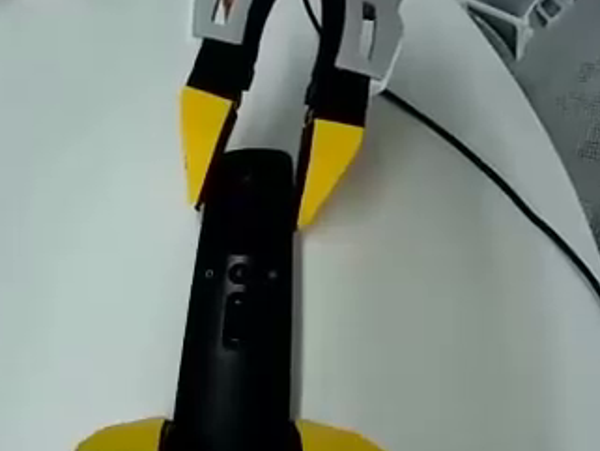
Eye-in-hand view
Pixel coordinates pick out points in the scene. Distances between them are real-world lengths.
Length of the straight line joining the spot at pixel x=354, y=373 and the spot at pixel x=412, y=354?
~2.7 cm.
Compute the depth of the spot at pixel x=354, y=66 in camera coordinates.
~16.1 cm.
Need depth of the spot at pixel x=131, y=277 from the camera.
~15.7 cm.
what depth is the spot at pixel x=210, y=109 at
~15.7 cm.
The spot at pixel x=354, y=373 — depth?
~14.7 cm.
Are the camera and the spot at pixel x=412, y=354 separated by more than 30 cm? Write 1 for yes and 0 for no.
0
